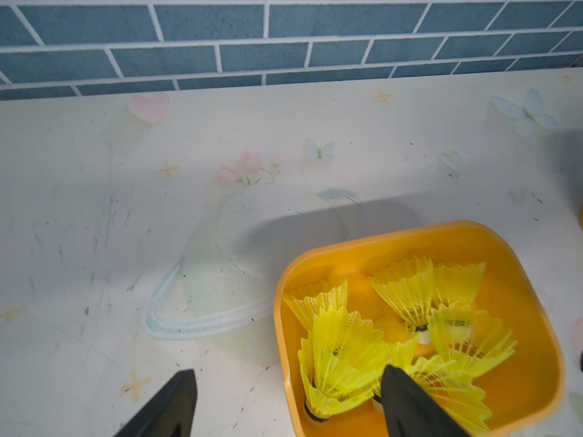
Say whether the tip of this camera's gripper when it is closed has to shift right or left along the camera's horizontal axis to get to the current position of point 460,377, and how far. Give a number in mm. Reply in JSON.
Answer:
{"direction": "right", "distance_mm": 144}

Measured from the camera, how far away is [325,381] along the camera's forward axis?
0.178m

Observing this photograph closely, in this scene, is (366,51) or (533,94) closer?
(366,51)

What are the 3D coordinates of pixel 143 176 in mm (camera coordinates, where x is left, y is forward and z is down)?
(177, 294, -46)

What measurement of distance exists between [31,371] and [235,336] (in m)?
0.183

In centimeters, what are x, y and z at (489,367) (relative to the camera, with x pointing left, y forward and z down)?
(-16.8, 20.3, 11.8)

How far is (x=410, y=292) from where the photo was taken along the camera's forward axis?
231mm

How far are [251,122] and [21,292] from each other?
305 mm

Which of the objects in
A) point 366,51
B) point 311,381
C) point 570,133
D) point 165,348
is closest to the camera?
point 311,381

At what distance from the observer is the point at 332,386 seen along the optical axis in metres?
0.176

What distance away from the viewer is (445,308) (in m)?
0.242

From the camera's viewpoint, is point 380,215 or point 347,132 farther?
point 347,132

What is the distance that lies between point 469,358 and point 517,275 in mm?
90

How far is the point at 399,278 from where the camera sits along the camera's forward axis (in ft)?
0.809

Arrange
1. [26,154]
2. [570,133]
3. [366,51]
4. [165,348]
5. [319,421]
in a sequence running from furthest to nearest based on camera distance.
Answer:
1. [570,133]
2. [366,51]
3. [26,154]
4. [165,348]
5. [319,421]

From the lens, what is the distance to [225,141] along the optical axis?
328 mm

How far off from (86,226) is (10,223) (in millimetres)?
75

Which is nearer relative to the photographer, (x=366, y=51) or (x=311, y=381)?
(x=311, y=381)

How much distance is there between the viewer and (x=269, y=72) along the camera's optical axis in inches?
14.70

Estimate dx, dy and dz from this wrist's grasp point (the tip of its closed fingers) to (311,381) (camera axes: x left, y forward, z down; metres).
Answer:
(-0.017, 0.093, 0.064)

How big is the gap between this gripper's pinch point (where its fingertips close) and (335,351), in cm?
12.2

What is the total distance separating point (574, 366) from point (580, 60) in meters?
0.537

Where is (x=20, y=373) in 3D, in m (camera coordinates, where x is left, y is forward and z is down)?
(0.245, 0.209, 0.130)

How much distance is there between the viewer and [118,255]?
25.7 centimetres

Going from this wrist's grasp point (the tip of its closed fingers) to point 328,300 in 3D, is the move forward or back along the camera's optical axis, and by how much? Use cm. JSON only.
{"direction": "forward", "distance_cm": 11.9}

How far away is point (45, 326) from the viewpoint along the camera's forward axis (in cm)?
22.5

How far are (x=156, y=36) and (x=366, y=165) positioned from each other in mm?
297
